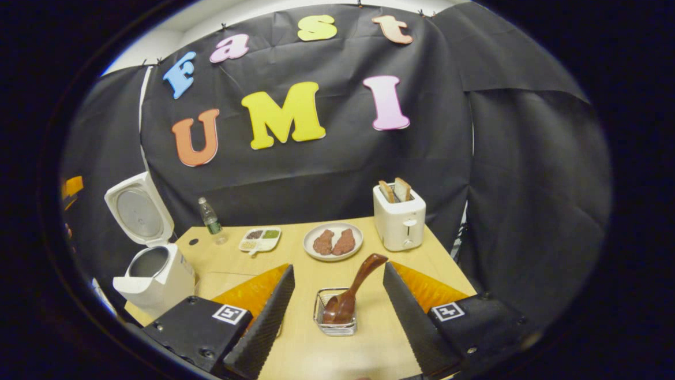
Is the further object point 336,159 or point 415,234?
point 336,159

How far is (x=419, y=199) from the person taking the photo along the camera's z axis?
1.612ft

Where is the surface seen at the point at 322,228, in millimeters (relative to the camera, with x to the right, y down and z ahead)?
(-56, 161, 668)

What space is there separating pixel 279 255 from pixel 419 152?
0.769 meters

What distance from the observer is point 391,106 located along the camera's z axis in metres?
0.736

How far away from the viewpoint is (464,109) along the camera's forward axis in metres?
0.710

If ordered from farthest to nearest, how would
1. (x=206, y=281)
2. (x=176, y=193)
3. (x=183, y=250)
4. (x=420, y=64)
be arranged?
(x=176, y=193)
(x=420, y=64)
(x=183, y=250)
(x=206, y=281)

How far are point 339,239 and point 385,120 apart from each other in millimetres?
597

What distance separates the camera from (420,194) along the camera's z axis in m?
0.855

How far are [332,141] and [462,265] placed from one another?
1.122 meters

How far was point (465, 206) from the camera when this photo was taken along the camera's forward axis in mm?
865

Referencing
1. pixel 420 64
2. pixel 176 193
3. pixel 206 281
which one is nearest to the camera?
pixel 206 281

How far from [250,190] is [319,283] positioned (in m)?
0.621

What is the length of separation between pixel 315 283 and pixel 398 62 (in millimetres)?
1068

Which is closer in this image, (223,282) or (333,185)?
(223,282)

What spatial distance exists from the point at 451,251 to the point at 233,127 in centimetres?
148.4

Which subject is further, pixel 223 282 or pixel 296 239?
pixel 296 239

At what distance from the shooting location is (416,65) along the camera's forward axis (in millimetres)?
652

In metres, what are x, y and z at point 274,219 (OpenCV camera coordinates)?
(-0.318, 0.169, 0.880)

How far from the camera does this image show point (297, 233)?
68.1 cm

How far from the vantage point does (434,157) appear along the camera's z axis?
0.798 metres

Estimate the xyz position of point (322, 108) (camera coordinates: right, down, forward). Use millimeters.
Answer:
(-63, -407, 745)

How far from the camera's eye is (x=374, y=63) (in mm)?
672
